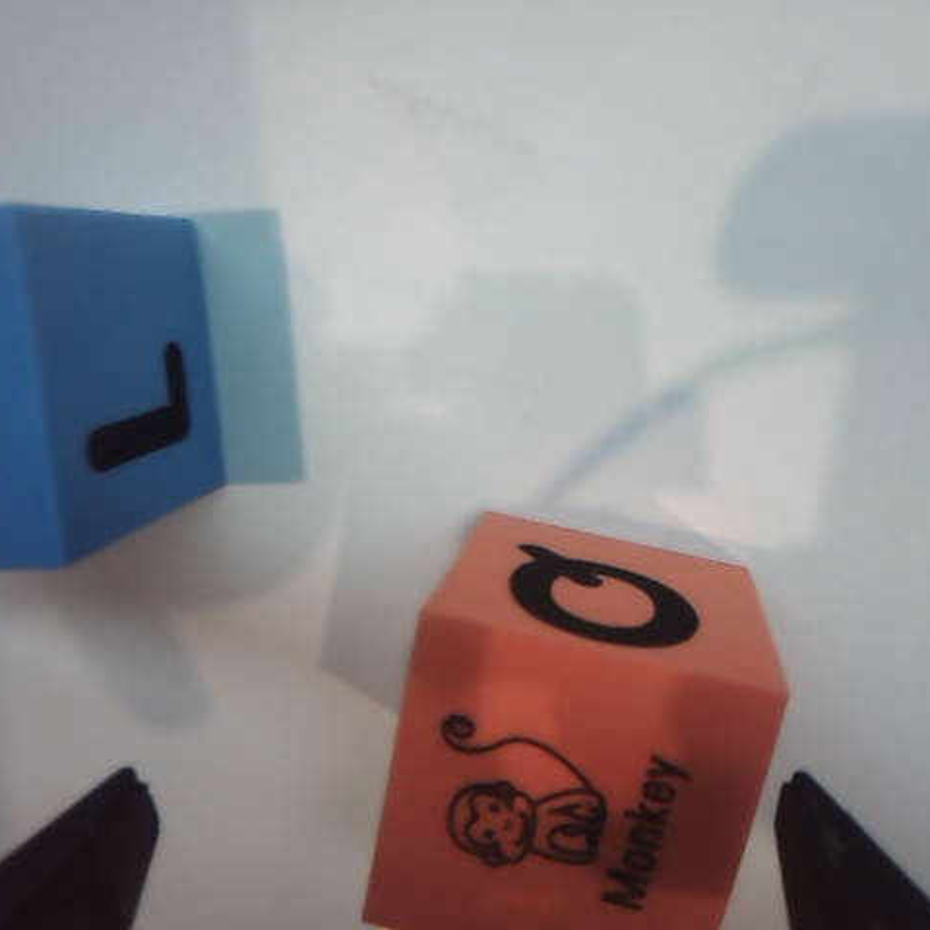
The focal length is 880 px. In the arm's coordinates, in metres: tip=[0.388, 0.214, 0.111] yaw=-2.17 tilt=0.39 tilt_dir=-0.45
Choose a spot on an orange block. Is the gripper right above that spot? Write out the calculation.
Orange block: at (578, 746)
Going straight down, the gripper lands at: (497, 707)
Gap right in the picture ≈ 0.011 m
Gap up in the picture ≈ -0.004 m
Picture right, in the arm's axes = (cos(yaw), sin(yaw)) = (cos(-2.17), sin(-2.17)) = (-0.564, -0.826)
Picture up, in the arm's axes = (-sin(yaw), cos(yaw)) = (0.826, -0.564)
Move = gap right * picture right + gap up * picture up = 0.011 * (-0.564, -0.826) + (-0.004) * (0.826, -0.564) = (-0.010, -0.007) m
Target = tip + move = (0.388, 0.214) + (-0.010, -0.007) = (0.378, 0.207) m
Distance to move = sqrt((-0.010)^2 + (-0.007)^2) = 0.012 m
Lined up (within 0.02 m)? 0.012 < 0.02, so yes
